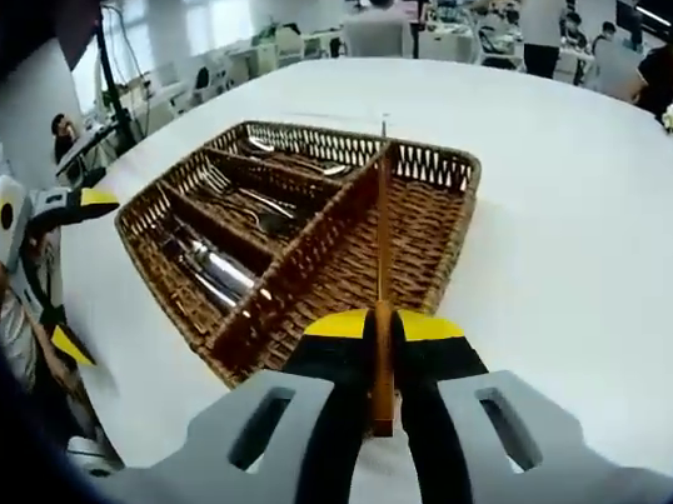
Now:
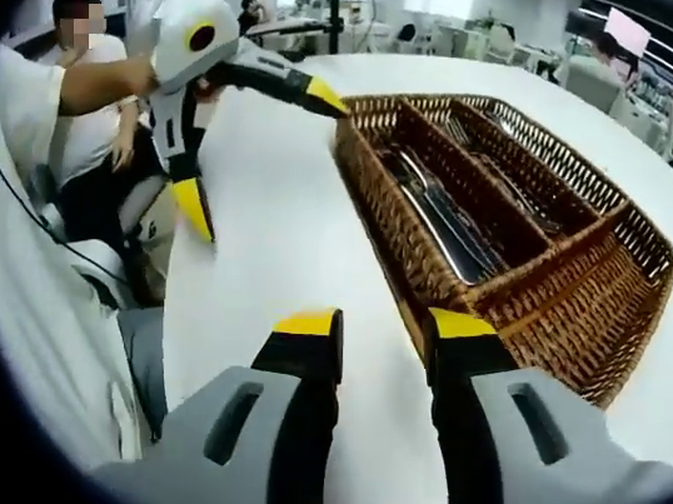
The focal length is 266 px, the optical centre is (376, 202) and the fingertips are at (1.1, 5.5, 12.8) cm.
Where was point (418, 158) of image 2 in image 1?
[192, 227]
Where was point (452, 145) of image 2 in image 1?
[192, 206]
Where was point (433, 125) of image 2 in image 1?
[181, 196]
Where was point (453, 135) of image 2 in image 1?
[214, 185]
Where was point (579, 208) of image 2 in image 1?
[325, 189]
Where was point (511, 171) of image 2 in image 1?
[269, 188]
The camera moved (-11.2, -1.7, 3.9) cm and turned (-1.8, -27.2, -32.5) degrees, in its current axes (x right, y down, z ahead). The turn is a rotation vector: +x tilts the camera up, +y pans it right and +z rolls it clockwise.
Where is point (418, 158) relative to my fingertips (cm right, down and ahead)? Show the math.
In image 1: (192, 227)
Lens distortion: too large to triangulate
Depth by eye: about 29.4 cm
Right of the camera: about 4.8 cm
Down from the camera: about -5.0 cm
Offset = (right, down, depth) - fingertips = (4.8, -5.0, 29.4) - (1.1, 5.5, 12.8) = (3.7, -10.5, 16.6) cm
Is that point where the fingertips would close? no
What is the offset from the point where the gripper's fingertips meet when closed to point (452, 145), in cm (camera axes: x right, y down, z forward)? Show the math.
In image 1: (192, 206)
Lens distortion: too large to triangulate
Depth by eye: about 24.9 cm
Right of the camera: about 7.4 cm
Down from the camera: about -5.6 cm
Offset = (right, down, depth) - fingertips = (7.4, -5.6, 24.9) - (1.1, 5.5, 12.8) = (6.3, -11.1, 12.1) cm
Is that point where the fingertips would close? no
